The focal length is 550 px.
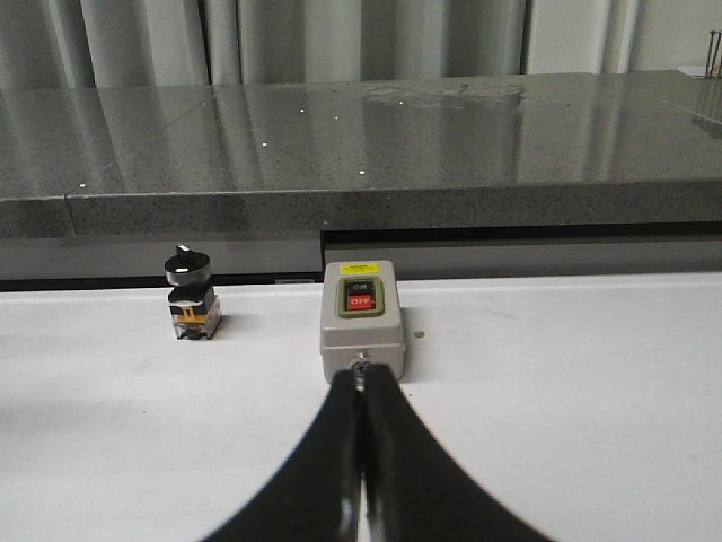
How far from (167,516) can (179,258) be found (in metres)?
0.197

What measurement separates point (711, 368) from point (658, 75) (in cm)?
76.7

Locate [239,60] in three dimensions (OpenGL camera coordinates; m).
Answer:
(-0.223, 0.374, -1.060)

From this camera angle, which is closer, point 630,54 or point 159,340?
point 159,340

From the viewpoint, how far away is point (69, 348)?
45.3cm

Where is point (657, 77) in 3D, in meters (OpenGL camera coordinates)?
(0.518, 0.311, -0.968)

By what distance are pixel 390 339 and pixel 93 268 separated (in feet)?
1.055

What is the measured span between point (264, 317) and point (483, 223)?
21.2 cm

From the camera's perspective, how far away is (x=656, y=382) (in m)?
0.392

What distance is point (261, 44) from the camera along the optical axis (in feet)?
3.439

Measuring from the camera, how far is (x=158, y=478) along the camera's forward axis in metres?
0.330

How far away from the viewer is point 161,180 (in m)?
0.534

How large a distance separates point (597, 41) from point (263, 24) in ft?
2.006

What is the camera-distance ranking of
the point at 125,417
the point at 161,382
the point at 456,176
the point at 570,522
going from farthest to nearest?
the point at 456,176 > the point at 161,382 > the point at 125,417 > the point at 570,522

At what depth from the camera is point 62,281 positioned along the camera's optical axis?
0.546m

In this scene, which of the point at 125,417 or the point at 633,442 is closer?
the point at 633,442

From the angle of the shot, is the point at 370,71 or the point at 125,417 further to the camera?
the point at 370,71

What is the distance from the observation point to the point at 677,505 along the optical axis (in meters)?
0.300

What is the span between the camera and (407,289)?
0.522 m

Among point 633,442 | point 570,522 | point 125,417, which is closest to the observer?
point 570,522

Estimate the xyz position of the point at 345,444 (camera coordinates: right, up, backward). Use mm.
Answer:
(-2, -27, -82)

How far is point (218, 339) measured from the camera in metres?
0.457

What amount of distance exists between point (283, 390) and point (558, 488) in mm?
189
